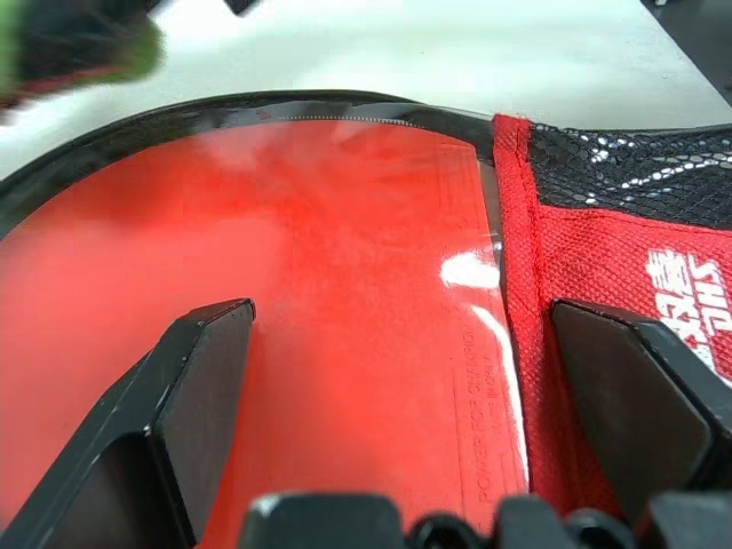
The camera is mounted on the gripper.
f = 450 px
the paddle at pixel (x=264, y=297) camera distance:
11 cm
farther of point (x=227, y=70) and point (x=289, y=376):
Point (x=227, y=70)
more distant of point (x=647, y=164) / point (x=459, y=420):
Point (x=647, y=164)
depth at point (x=366, y=474):
9 cm
depth to point (x=562, y=168):
13 cm
Euclidean point (x=227, y=70)–the paddle at pixel (x=264, y=297):
14 cm
point (x=578, y=349) distance to camera:
9 cm
